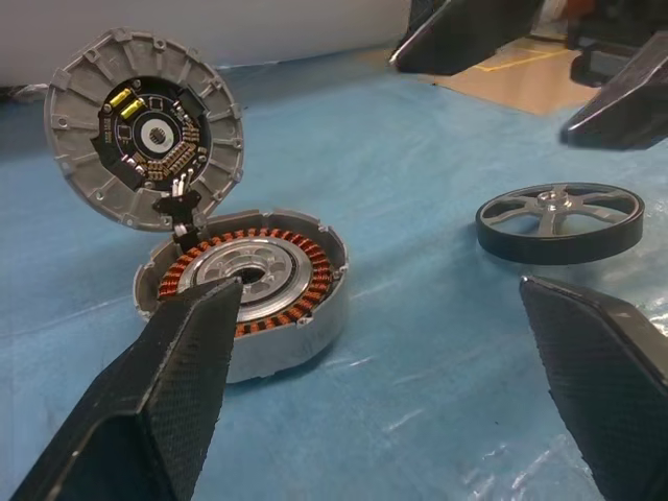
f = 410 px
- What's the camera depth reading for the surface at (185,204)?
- 20.9 centimetres.
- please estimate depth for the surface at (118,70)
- 18.4 centimetres.
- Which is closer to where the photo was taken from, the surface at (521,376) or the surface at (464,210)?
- The surface at (521,376), by the look of it.
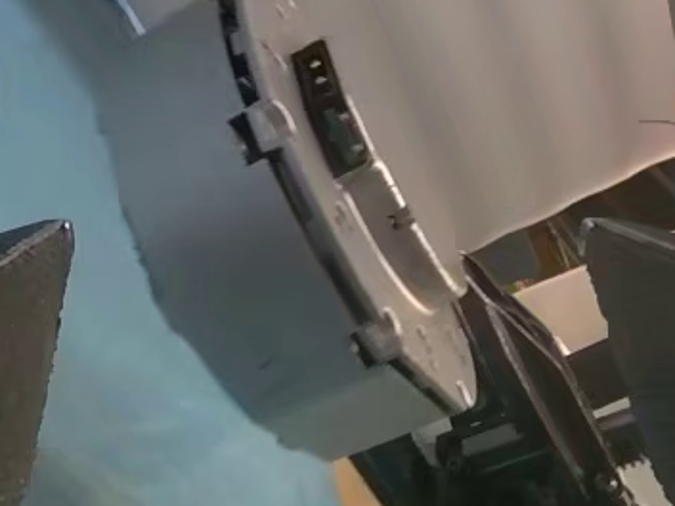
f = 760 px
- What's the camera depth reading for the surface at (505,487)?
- 18.6 centimetres.
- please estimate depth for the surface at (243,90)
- 10.0 centimetres.
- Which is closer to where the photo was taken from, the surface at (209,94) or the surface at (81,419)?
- The surface at (209,94), by the look of it.
